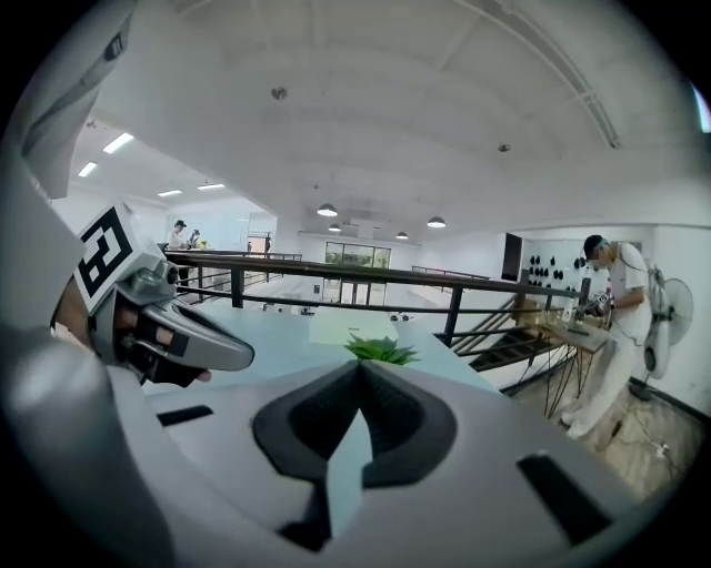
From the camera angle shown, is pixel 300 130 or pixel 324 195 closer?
pixel 300 130

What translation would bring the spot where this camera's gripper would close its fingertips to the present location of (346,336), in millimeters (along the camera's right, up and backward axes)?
(-45, -145, -452)

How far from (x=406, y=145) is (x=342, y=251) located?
547.0 centimetres

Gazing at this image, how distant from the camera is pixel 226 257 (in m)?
0.813

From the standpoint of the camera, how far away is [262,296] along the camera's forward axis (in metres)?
0.896

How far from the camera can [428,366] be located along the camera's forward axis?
47.3 centimetres

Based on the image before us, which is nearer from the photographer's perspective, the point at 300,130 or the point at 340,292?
the point at 300,130

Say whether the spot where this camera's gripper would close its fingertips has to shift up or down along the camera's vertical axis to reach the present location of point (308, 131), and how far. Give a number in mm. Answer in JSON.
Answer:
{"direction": "up", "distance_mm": 3068}

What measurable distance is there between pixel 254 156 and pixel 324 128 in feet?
4.980

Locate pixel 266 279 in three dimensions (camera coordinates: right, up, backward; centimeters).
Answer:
(-276.2, 2.2, -446.4)

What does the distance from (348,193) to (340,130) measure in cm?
277.5

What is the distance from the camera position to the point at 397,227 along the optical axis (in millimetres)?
7395

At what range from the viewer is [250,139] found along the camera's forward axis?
7.221ft

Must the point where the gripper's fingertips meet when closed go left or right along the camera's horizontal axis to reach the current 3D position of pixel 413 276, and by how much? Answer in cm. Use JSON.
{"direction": "right", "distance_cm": 31.4}

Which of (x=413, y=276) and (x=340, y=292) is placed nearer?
(x=413, y=276)

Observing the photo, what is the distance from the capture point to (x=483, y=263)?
4.172 metres

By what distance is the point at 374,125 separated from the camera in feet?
7.951

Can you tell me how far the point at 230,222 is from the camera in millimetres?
4531

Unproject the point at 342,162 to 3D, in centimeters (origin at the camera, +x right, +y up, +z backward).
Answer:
(-46.9, 299.7, -372.9)

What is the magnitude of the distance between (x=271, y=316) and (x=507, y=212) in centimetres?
462.3

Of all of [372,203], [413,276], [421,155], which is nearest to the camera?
[413,276]

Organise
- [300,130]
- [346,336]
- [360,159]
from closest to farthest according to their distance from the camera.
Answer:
1. [346,336]
2. [300,130]
3. [360,159]

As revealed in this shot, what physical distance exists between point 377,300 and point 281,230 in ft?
18.712

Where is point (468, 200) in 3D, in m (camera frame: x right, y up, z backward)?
(3.122, 2.325, -4.106)

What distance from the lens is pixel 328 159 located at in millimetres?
3595

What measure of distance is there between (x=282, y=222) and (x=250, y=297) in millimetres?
5448

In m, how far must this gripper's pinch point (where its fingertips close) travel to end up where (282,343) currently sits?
0.520
